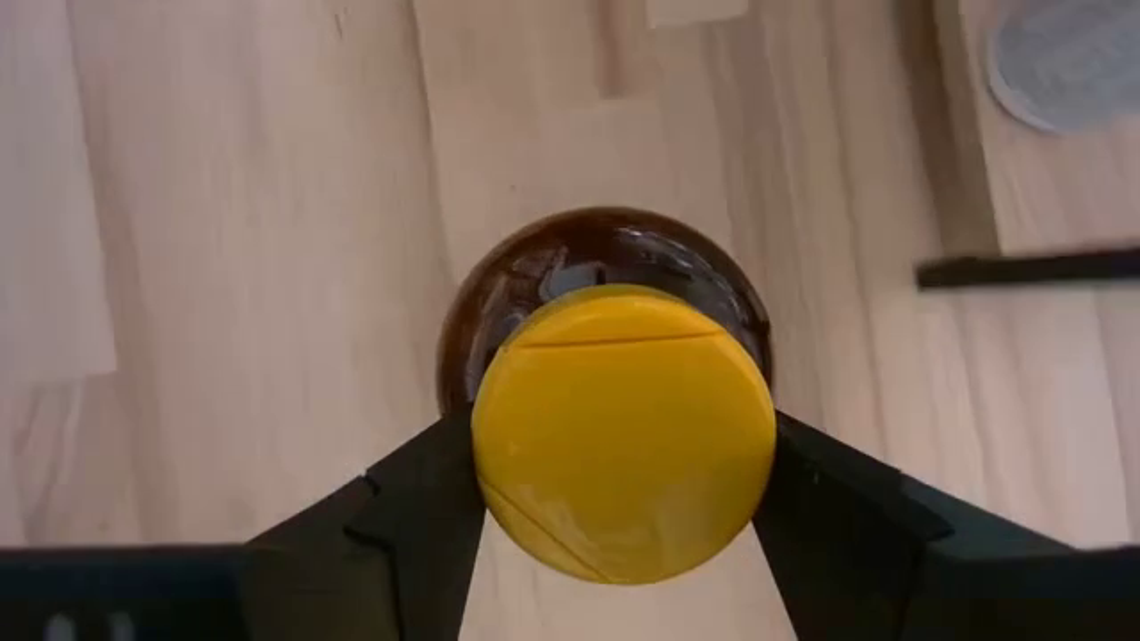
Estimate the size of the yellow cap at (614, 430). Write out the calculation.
Real size: about 4.5 cm
Edge pixels: (517, 332), (727, 543)
Apparent size = sqrt((727 - 517)^2 + (543 - 332)^2) = 298 px
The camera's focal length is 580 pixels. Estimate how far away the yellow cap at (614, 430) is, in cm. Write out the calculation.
Depth = focal length * real size / apparent size = 580 * 4.5 / 298 = 8.8 cm
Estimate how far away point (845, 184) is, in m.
0.232
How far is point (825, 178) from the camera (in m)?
0.232
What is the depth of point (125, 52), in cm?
23.0
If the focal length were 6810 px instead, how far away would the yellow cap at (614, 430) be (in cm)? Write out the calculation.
Depth = focal length * real size / apparent size = 6810 * 4.5 / 298 = 102.8 cm
